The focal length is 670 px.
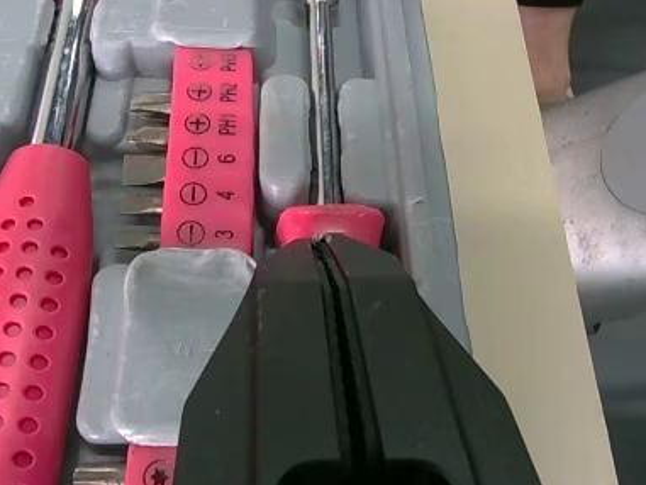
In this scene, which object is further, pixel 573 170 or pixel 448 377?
pixel 573 170

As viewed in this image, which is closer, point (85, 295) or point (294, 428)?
point (294, 428)

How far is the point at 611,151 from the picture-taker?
9.85 inches

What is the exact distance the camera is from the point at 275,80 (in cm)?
12.6

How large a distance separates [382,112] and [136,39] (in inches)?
1.99

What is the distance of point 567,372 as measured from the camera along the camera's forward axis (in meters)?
0.122

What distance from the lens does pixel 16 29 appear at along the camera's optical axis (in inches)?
5.02

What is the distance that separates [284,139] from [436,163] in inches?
1.08

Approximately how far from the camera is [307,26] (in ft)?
0.463

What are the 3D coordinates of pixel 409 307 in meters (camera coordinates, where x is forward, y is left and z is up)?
(0.074, -0.009, -0.007)

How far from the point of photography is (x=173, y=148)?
0.116m

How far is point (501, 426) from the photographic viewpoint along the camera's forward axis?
0.064 metres

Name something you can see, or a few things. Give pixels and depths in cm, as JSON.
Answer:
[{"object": "pink bit holder", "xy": [206, 153], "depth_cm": 11.6}, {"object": "steel shaft", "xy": [316, 51], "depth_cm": 13.5}, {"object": "pink-handled hammer", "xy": [7, 340], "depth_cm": 9.6}]

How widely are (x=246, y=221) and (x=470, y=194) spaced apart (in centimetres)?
4.9

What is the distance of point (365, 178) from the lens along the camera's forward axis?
119 millimetres

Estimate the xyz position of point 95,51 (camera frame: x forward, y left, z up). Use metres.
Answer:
(0.127, 0.046, 0.038)

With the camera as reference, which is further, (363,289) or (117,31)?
(117,31)
